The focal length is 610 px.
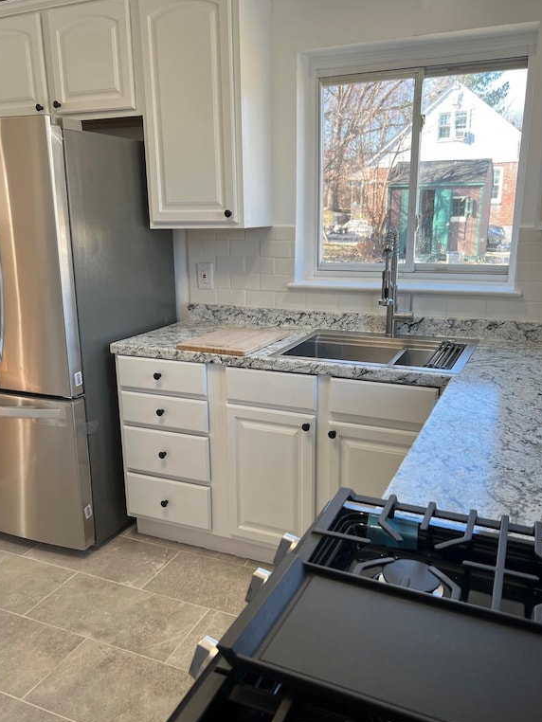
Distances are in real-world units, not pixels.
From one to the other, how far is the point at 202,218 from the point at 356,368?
0.96m

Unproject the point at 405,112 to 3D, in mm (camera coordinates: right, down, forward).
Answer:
(588, -1089, 2694)

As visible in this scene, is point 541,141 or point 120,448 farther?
point 120,448

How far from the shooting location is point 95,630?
7.17 ft

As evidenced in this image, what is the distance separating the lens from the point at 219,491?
8.56 feet

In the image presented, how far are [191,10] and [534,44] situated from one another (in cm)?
134

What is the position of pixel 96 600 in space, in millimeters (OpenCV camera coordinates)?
(-683, 936, 2360)

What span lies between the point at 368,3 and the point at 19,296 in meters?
1.85

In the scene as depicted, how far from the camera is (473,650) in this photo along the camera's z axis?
25.3 inches

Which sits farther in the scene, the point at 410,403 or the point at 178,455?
the point at 178,455

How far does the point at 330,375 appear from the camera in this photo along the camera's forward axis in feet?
7.48

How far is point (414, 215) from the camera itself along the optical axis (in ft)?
9.02

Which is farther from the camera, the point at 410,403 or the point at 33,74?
the point at 33,74

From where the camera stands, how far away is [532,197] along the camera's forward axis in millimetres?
2439

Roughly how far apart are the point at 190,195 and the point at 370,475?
4.54 feet

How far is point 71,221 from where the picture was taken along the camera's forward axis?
240 cm

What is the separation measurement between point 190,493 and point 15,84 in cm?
204

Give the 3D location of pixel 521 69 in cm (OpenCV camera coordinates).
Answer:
(100, -116, 246)

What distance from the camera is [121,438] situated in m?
2.77

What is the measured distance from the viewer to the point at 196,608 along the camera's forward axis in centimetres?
230

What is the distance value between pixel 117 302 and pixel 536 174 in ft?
5.93
